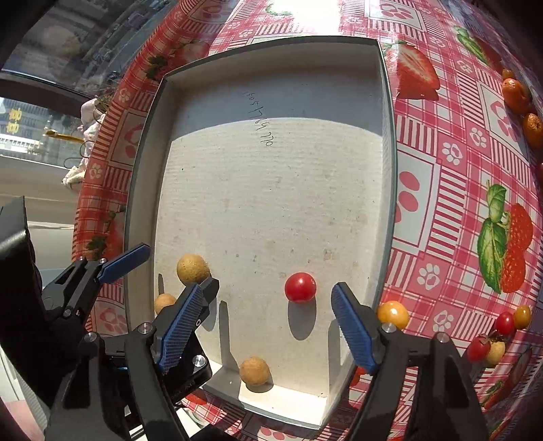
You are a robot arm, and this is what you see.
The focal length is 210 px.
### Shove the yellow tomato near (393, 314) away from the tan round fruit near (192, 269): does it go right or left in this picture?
Right

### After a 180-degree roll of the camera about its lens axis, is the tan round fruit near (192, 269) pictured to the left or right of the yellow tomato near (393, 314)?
Right

